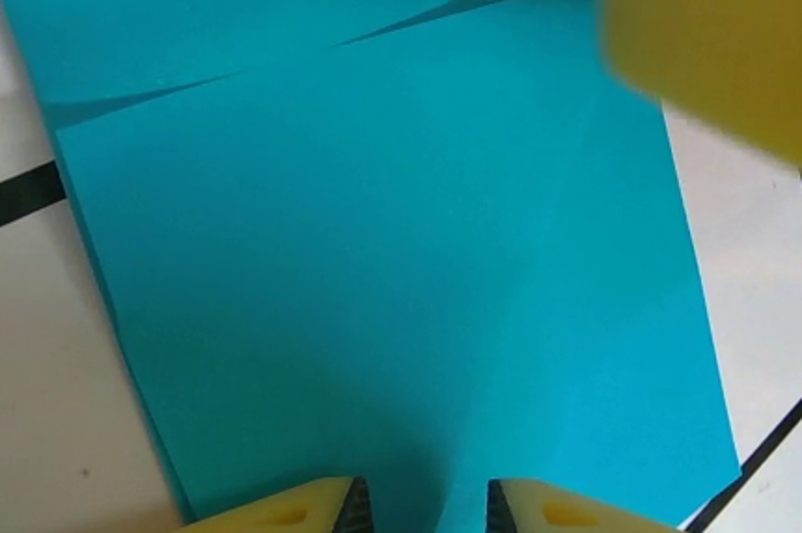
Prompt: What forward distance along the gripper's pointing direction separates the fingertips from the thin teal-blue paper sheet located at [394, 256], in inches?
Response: It's 0.7 in.

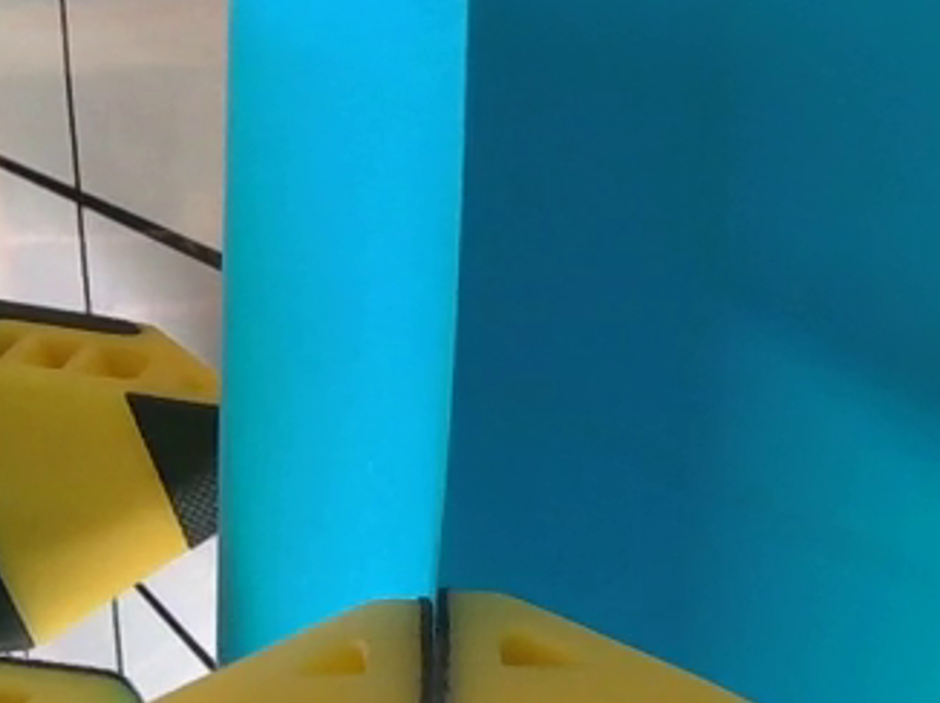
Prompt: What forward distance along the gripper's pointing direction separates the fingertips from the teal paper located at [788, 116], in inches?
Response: It's 1.5 in.

